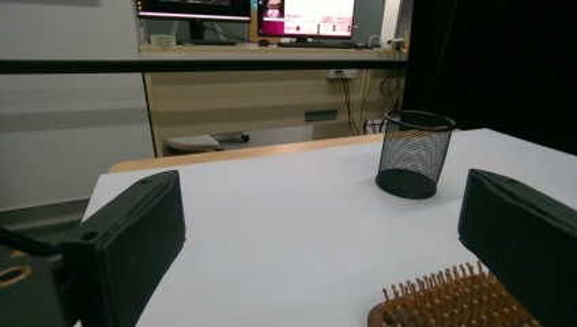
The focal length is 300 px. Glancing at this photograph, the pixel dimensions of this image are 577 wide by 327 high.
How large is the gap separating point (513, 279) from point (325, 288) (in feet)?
0.612

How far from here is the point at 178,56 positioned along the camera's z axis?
129.3 cm

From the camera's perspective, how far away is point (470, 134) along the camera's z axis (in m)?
0.659

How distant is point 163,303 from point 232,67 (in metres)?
1.050

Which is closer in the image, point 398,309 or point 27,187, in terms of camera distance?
point 398,309

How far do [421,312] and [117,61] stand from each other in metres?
1.175

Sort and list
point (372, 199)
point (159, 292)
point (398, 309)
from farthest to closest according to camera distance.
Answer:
point (372, 199) → point (159, 292) → point (398, 309)

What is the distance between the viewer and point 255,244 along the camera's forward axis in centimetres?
29.3

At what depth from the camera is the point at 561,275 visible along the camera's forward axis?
6.4 cm

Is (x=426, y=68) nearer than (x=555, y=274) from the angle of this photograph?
No

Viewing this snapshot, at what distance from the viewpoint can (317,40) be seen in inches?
73.35

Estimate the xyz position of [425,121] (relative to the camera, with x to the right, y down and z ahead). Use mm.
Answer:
(190, -58, 411)

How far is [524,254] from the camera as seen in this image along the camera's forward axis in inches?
2.86

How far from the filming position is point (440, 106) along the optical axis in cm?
152.8

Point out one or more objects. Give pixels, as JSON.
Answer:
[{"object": "mesh cup", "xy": [413, 153]}]

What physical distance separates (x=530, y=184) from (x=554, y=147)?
109.9 centimetres

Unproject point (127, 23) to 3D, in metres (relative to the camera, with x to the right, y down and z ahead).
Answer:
(-0.652, -0.562, 1.180)

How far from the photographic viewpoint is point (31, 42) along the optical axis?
3.591 ft
